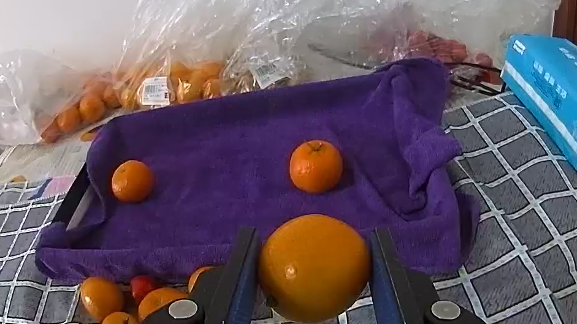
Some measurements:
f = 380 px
<question>With a barrier placed midway between the smaller tangerine at pixel column 131, row 183 and the orange at pixel column 315, row 266, which side of it in the image, left or right, would the arm reach to grab the smaller tangerine at pixel column 131, row 183?</question>
<answer>Left</answer>
<question>If you tore the picture into two strips with a vertical tear separating the orange at pixel column 315, row 266 from the smaller tangerine at pixel column 131, row 183, which strip would the orange at pixel column 315, row 266 be on, the right or left strip?</question>
<answer>Right</answer>
